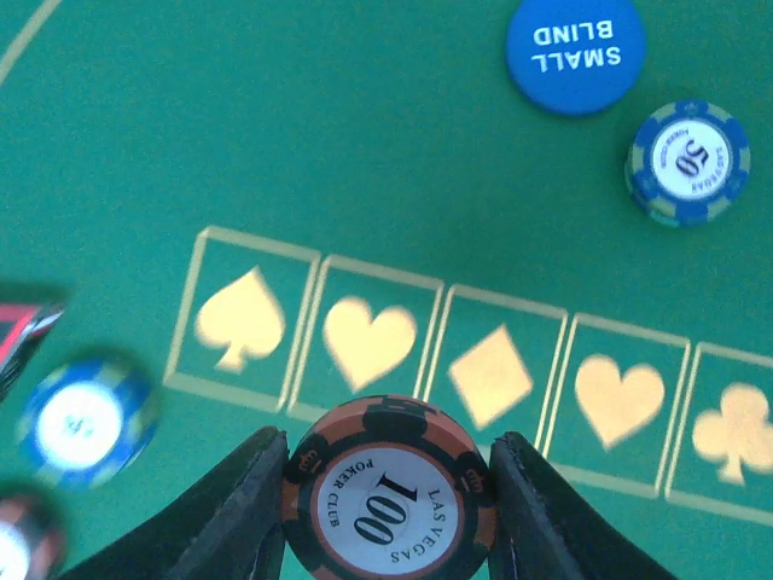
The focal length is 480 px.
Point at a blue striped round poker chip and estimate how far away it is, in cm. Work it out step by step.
Location: (87, 422)
Edge pixels: (45, 379), (129, 463)
Apparent size = sqrt((129 - 45)^2 + (463 - 379)^2) = 119 px
True size: about 4.0 cm
Distance = focal length * true size / apparent size = 480 * 4.0 / 119 = 16.1 cm
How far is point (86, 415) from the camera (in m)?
0.16
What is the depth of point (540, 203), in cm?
16.8
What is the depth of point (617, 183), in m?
0.17
